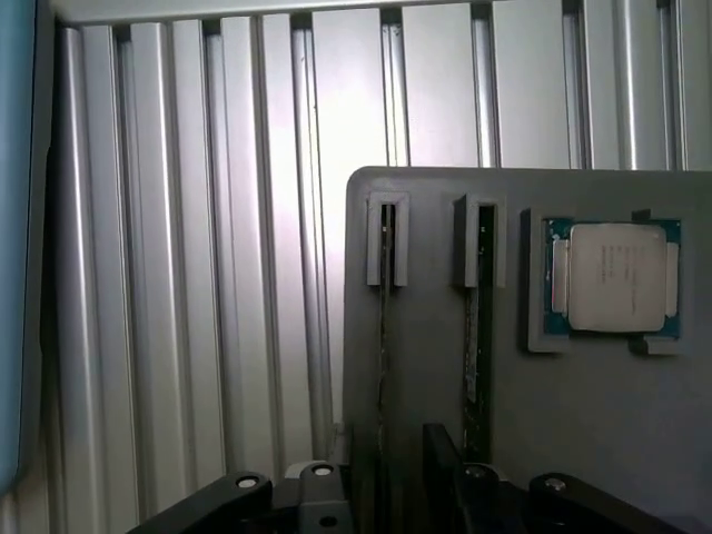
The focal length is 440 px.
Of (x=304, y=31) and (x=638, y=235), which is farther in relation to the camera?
(x=304, y=31)

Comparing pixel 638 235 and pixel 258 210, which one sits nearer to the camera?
pixel 638 235

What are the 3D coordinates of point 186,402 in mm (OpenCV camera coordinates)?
(-76, 58, 196)

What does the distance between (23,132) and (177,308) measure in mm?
90

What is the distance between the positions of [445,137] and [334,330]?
0.098 metres

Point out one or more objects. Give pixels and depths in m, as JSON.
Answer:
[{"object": "chip", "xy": [614, 275], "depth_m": 0.168}]

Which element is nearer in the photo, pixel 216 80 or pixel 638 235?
pixel 638 235

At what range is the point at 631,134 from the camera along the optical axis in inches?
7.46

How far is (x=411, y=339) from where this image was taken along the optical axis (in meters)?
0.183

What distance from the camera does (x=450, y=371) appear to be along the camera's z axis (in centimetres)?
18.3

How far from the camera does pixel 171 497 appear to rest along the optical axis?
195 mm

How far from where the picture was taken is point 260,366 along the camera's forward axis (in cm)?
19.5

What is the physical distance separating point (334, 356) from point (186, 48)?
6.03 inches

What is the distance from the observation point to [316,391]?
196 mm

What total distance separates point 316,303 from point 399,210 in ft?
0.198

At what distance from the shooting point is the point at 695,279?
0.181 metres

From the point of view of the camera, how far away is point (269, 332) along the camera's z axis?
0.640 feet

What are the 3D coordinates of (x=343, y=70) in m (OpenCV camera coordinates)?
(-0.005, -0.089, 0.193)
